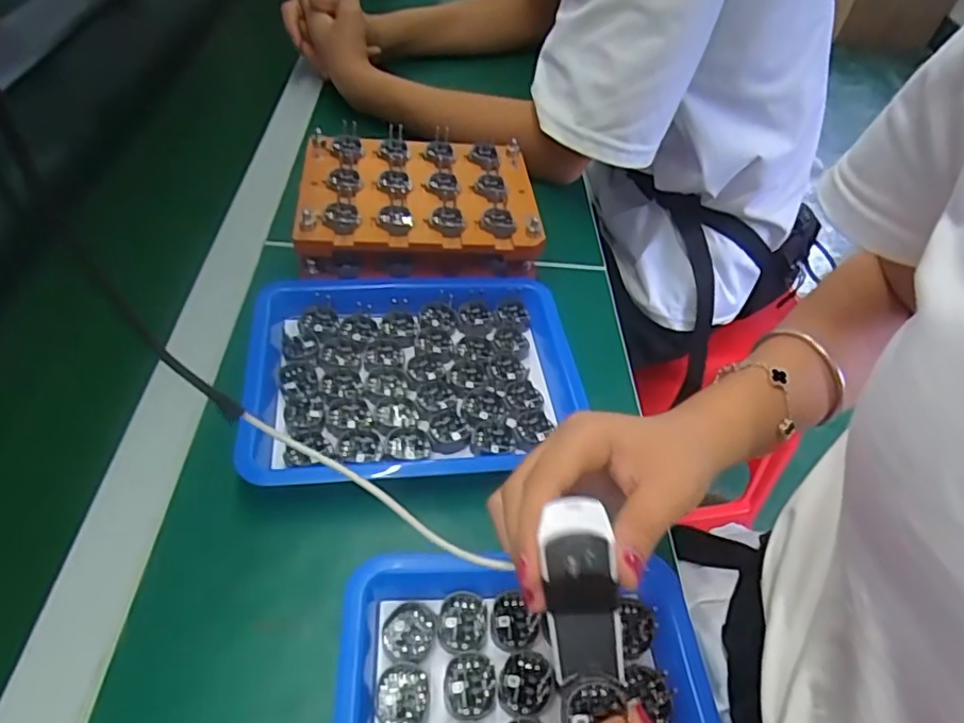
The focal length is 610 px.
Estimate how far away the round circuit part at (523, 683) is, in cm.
29.9
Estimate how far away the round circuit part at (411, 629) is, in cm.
30.7
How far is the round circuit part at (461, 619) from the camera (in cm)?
31.5
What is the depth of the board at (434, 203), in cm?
51.6
